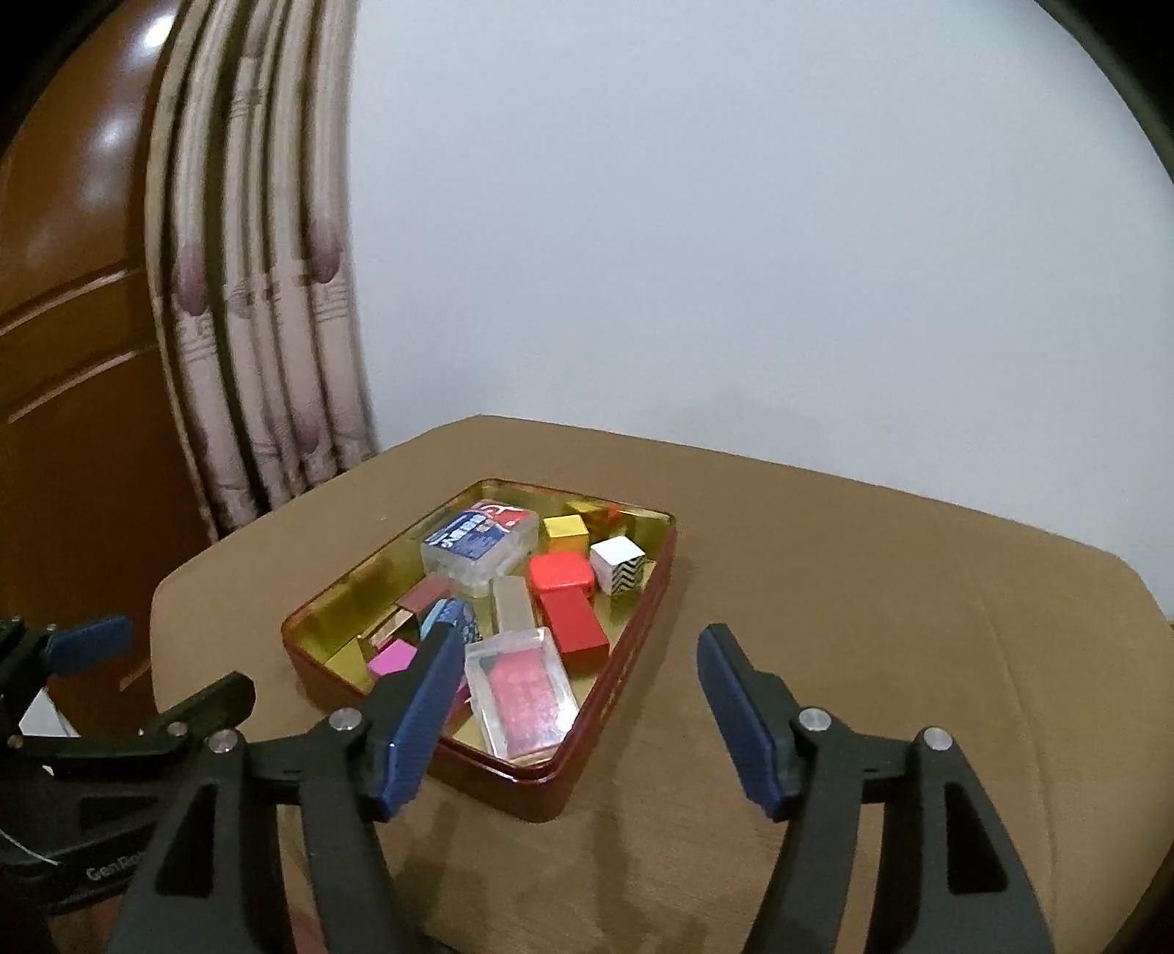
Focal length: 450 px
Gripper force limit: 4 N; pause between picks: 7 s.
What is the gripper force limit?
The gripper force limit is 4 N.
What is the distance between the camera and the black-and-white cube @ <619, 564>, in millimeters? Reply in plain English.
The black-and-white cube @ <619, 564> is at a depth of 324 millimeters.
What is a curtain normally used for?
It is normally used to cover a window and block light or give privacy.
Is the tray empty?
No, it holds several items.
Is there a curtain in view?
Yes, on the left.
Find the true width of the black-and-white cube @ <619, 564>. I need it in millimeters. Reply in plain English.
A grasp on the black-and-white cube @ <619, 564> requires a jaw opening of about 39 millimeters.
